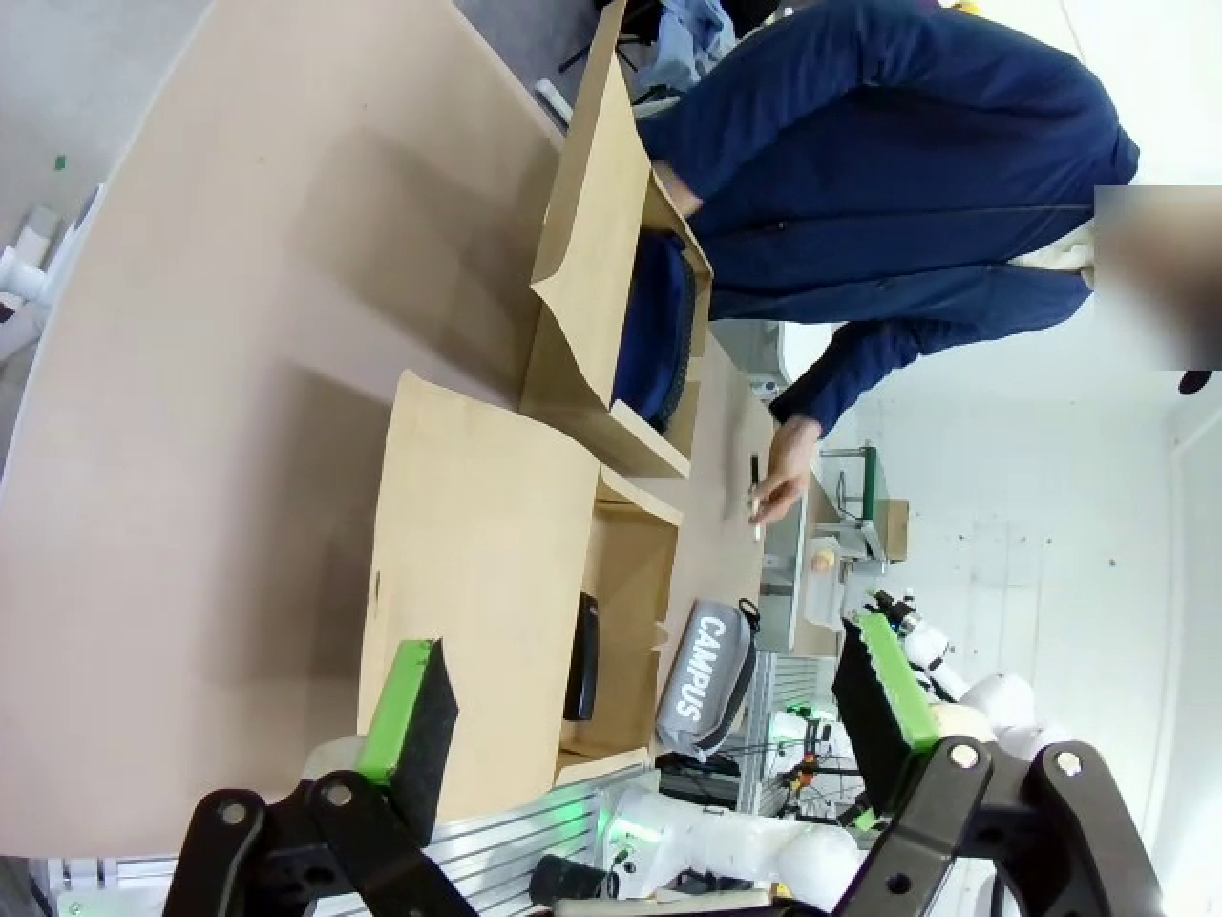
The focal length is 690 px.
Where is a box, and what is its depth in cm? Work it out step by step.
Pixel: (503, 520)
Opposite edges: (490, 813), (540, 422)
Size in the image = sqrt((540 - 490)^2 + (813 - 422)^2) = 394 px
Real size ≈ 24.6 cm
Distance = focal length * real size / size in the image = 690 * 24.6 / 394 = 43.1 cm
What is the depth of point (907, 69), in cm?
56.7
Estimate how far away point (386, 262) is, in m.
0.43
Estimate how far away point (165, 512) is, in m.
0.29
